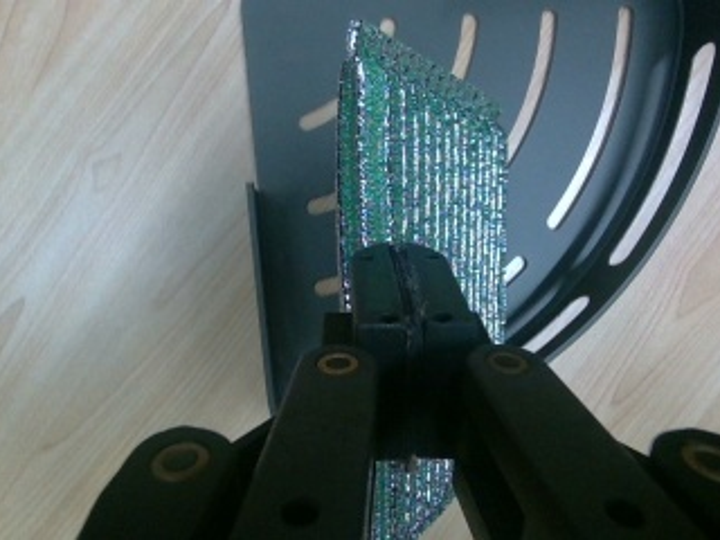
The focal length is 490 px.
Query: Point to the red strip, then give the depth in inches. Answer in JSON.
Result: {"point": null, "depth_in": null}
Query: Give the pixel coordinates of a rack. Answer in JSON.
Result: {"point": [637, 147]}
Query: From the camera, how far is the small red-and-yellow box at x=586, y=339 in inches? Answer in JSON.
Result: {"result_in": null}
